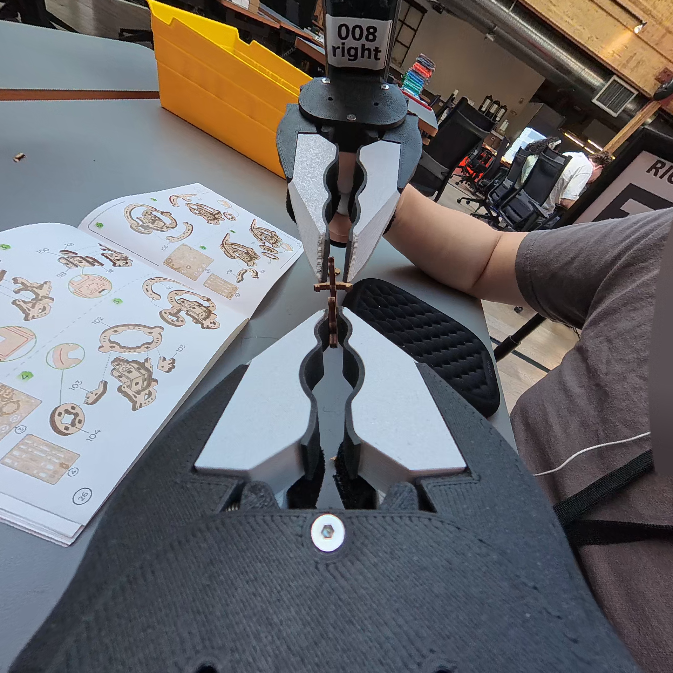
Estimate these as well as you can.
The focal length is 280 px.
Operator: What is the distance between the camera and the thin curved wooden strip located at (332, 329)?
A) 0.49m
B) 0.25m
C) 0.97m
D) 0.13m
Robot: D)
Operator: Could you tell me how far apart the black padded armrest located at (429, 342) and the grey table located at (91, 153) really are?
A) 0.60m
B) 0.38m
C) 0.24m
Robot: B)
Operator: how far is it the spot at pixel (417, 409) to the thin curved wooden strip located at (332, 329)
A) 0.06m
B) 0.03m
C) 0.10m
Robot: A)
